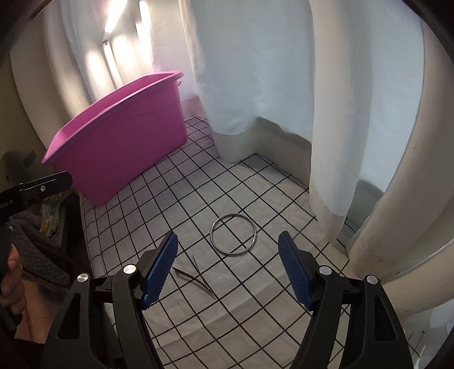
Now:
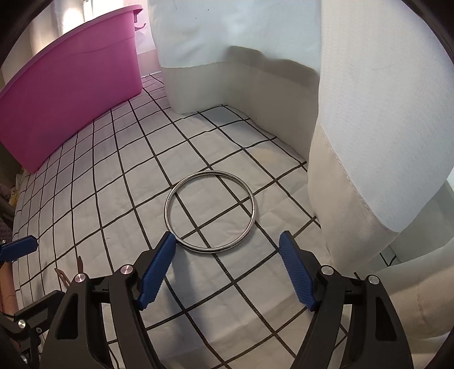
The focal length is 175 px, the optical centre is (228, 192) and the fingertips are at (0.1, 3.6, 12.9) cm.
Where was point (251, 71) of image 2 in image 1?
[273, 135]
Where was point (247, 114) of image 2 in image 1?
[271, 160]
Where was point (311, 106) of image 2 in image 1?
[309, 160]
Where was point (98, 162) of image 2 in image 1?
[181, 198]
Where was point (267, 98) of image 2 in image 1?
[283, 153]
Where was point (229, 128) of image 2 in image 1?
[263, 172]
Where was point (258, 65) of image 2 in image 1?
[278, 133]
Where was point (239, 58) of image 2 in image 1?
[265, 126]
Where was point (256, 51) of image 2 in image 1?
[276, 124]
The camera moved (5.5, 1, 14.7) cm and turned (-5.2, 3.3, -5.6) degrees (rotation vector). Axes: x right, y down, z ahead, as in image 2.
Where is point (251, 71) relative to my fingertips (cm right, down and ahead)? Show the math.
Same point in image 1: (273, 135)
Lens distortion: too large to triangulate
Estimated depth: about 17.8 cm
Right of the camera: about 2.9 cm
Down from the camera: about -15.0 cm
Offset = (right, down, depth) - fingertips = (2.9, -15.0, 17.8) - (0.1, 3.6, 12.9) = (2.8, -18.6, 4.9) cm
Would closing now pinch that exact spot? no
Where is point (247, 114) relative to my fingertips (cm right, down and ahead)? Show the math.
Same point in image 1: (271, 160)
Lens distortion: too large to triangulate
Estimated depth: about 21.0 cm
Right of the camera: about 2.5 cm
Down from the camera: about -10.2 cm
Offset = (right, down, depth) - fingertips = (2.5, -10.2, 21.0) - (0.1, 3.6, 12.9) = (2.4, -13.8, 8.1) cm
Would closing now pinch that exact spot? no
